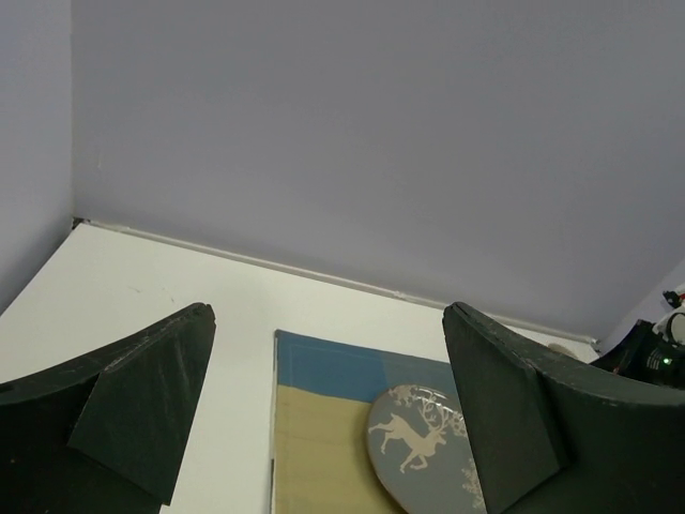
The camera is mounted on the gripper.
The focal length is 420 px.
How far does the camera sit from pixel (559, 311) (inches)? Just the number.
37.4
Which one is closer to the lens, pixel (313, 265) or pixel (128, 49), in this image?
pixel (128, 49)
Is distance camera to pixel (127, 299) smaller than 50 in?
Yes.
